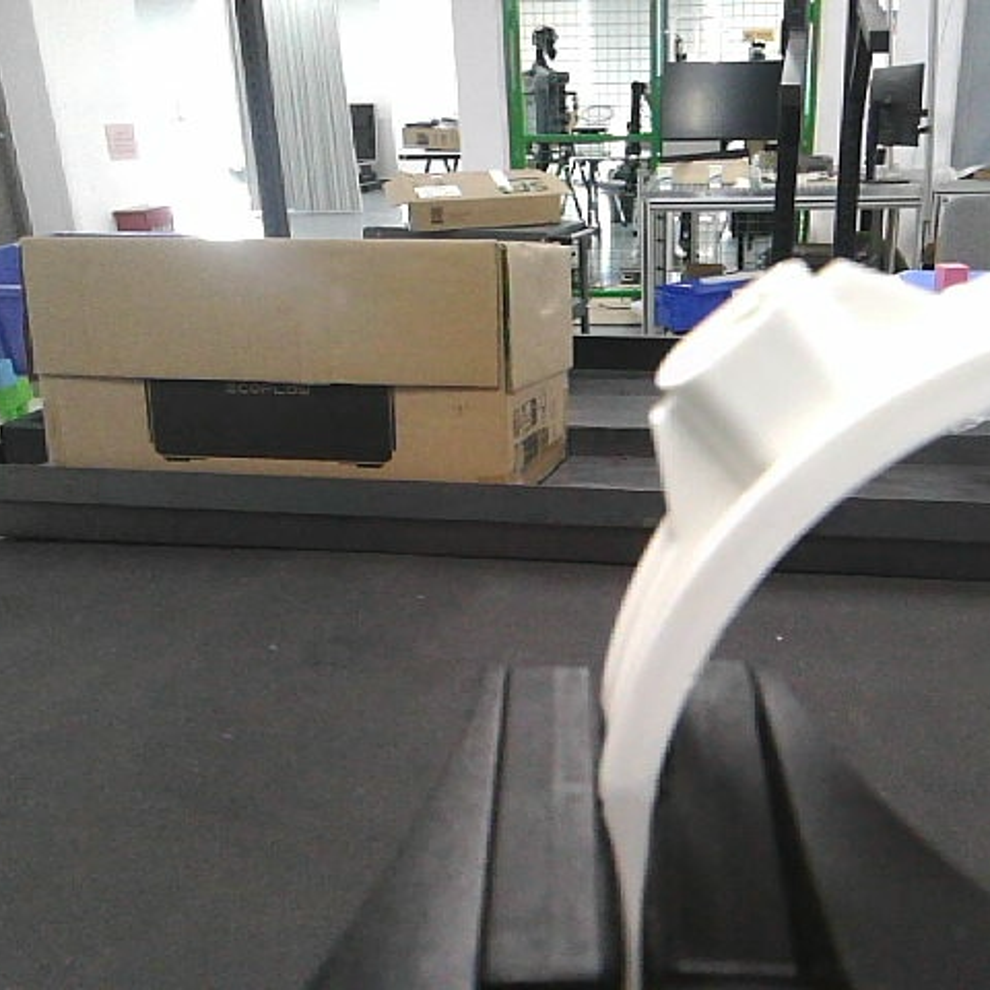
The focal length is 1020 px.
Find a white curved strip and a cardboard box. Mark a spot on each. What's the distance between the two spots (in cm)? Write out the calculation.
White curved strip: pixel (817, 380), depth ≈ 8.3 cm
Cardboard box: pixel (326, 359), depth ≈ 93.5 cm
Gap across the image ≈ 29.9 cm
Depth gap = 93.5 − 8.3 = 85.2 cm
Distance = √(gap across the image² + depth gap²) = √(29.9² + 85.2²) = 90.3 cm
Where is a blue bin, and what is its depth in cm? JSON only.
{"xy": [1, 335], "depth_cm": 158.0}
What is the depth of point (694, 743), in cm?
9.4
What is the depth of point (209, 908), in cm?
56.4
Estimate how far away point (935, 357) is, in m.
0.08
